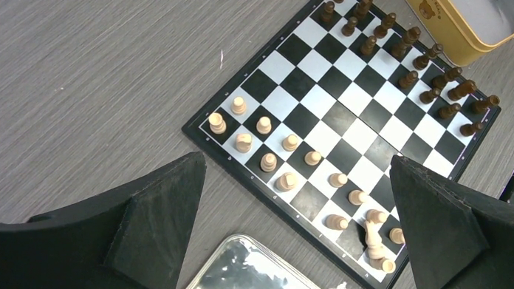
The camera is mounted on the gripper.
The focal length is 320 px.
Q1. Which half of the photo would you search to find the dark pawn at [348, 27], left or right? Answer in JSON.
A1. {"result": "right"}

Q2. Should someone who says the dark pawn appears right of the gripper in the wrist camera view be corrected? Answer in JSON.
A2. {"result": "no"}

